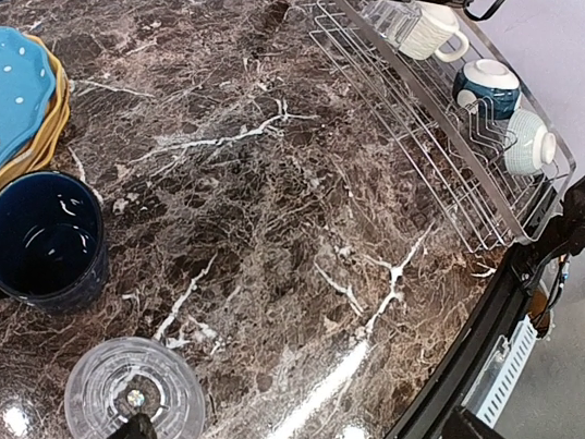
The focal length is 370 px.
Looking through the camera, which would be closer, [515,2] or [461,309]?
[461,309]

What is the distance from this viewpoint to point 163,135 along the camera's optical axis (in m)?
0.35

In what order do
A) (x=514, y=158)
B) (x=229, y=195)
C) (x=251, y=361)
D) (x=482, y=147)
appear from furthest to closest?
(x=482, y=147) > (x=514, y=158) > (x=229, y=195) > (x=251, y=361)

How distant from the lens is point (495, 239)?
1.618 feet

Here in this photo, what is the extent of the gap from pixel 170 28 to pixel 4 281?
362mm

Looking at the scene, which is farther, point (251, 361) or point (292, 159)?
point (292, 159)

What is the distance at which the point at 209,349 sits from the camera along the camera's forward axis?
0.29 meters

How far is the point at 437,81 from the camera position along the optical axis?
1.967 ft

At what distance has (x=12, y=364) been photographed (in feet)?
0.73

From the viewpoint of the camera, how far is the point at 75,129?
32.0 centimetres

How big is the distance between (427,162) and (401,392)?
30.6 cm

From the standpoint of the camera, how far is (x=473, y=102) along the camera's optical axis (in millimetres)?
498

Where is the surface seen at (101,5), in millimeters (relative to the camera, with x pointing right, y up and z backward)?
(-248, 282, -392)

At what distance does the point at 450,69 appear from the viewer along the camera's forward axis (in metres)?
0.64

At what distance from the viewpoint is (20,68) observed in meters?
0.26

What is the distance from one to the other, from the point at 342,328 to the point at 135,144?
26.9 cm

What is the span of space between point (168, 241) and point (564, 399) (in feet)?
2.02

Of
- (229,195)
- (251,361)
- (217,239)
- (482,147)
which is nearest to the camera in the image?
(251,361)

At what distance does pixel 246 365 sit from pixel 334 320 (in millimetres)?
97

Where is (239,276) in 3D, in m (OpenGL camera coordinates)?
(-0.048, -0.050, -0.329)

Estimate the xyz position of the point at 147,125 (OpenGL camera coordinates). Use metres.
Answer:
(-0.146, 0.096, -0.352)

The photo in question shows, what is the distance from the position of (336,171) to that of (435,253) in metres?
0.16

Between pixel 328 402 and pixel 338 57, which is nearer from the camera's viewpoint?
pixel 328 402
